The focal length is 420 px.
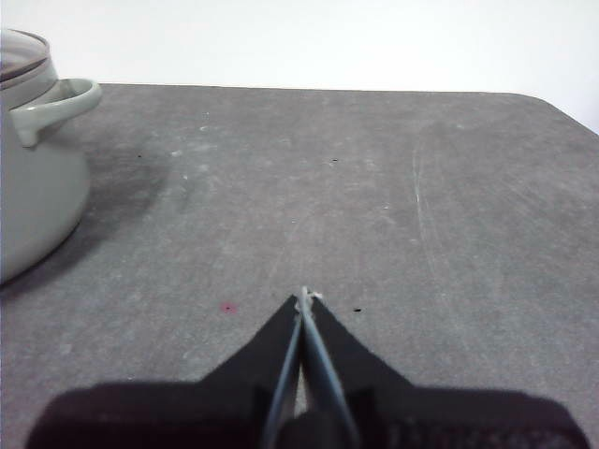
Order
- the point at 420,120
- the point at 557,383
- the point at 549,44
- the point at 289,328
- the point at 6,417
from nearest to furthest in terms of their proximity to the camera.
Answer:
the point at 289,328 → the point at 6,417 → the point at 557,383 → the point at 420,120 → the point at 549,44

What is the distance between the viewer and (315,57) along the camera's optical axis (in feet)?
2.25

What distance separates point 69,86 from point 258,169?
8.07 inches

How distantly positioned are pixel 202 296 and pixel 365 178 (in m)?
0.23

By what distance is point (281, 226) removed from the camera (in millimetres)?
375

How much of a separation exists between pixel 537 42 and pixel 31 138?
0.71 m

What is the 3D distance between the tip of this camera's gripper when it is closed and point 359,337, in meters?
0.16

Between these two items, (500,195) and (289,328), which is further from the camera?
(500,195)

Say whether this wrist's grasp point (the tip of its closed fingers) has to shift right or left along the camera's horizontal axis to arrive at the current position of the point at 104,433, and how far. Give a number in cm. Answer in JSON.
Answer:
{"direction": "left", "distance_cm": 2.6}

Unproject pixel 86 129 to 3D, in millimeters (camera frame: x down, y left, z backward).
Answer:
(-121, 284, -547)

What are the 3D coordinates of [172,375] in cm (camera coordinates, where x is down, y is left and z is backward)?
(8.8, 7.8, -24.5)

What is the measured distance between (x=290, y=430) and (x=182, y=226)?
0.31 meters

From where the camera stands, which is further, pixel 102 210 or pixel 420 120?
pixel 420 120

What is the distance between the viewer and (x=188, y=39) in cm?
67.2

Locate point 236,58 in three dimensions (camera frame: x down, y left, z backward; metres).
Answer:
(-0.269, 0.115, -0.689)

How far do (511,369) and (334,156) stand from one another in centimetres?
31.3

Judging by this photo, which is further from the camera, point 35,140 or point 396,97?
point 396,97

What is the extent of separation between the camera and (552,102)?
71.9 cm

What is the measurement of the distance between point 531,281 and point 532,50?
51.1 cm

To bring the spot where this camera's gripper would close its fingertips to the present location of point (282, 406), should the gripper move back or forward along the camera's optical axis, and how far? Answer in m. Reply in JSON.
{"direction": "back", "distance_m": 0.036}

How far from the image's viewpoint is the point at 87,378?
24.2 cm

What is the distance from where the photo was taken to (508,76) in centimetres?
69.9

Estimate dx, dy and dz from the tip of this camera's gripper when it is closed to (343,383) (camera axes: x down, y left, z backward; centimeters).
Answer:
(0.0, -0.6, 4.4)

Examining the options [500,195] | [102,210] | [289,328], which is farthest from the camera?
[500,195]

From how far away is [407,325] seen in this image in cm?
28.1

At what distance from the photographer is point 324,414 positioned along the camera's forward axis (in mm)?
80

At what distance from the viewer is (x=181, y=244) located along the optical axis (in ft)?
1.15
